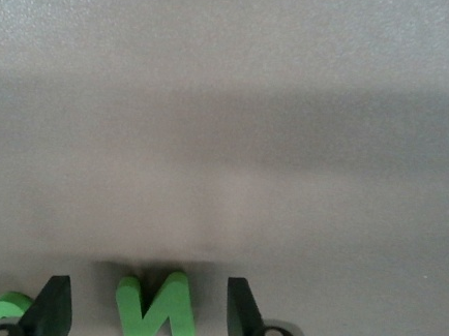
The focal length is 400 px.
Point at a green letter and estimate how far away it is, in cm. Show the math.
Position in the image: (171, 303)
Edges: (120, 316), (191, 308)
Size in the image = sqrt((191 - 120)^2 + (316 - 308)^2) = 71 px
Physical size ≈ 3.0 cm
Distance = focal length * physical size / size in the image = 400 * 3.0 / 71 = 16.9 cm
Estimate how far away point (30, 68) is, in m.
0.152
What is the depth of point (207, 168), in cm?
15.7
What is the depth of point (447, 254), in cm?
16.0
